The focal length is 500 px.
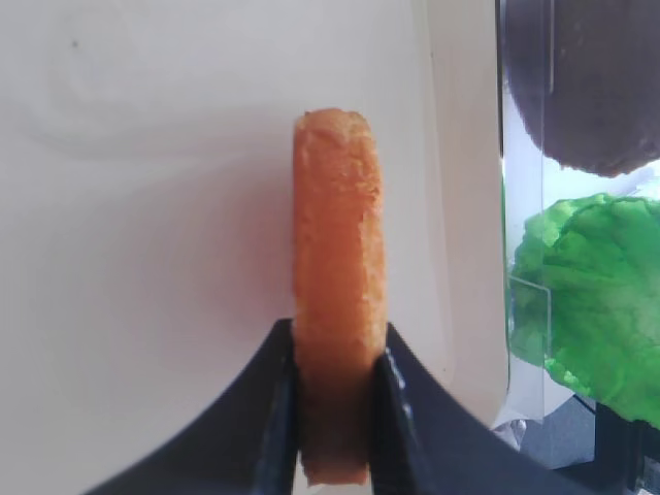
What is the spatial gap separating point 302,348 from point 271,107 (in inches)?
3.64

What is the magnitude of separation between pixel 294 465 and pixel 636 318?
0.19m

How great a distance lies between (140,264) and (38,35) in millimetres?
65

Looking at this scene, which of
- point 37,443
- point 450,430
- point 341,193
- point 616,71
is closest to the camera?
point 450,430

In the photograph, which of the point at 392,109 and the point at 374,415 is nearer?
the point at 374,415

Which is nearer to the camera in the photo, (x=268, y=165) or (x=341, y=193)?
(x=341, y=193)

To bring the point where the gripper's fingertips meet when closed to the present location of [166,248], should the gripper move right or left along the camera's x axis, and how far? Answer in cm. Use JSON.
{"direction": "left", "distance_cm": 5.1}

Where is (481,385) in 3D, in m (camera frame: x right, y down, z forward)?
(0.071, 0.076, 0.242)

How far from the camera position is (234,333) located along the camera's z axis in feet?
0.57

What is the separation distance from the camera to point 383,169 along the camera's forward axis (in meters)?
0.19

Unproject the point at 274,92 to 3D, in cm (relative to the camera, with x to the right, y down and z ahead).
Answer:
(-1.8, -4.2, 16.1)

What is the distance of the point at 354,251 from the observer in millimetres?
92

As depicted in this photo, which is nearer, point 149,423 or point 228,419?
point 228,419

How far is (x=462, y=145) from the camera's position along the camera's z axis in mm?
201

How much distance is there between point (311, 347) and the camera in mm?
92

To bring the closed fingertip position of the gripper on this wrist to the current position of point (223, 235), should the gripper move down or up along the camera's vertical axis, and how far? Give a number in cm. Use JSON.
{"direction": "up", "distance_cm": 2.4}

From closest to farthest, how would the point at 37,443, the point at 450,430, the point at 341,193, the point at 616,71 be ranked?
the point at 450,430, the point at 341,193, the point at 37,443, the point at 616,71

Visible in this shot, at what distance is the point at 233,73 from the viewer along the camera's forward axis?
152 mm

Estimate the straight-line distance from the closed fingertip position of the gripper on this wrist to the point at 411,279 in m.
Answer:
0.10

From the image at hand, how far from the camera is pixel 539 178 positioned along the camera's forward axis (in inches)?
9.60

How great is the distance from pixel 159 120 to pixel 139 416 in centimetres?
9.3

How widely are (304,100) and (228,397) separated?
0.11 metres

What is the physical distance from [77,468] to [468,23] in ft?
0.64

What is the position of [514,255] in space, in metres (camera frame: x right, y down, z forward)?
(0.089, 0.015, 0.247)

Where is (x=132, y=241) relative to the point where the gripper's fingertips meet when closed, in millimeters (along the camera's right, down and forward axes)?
(-59, -23, 27)

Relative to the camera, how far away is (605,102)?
6.87 inches

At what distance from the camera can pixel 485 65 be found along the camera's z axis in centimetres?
18.6
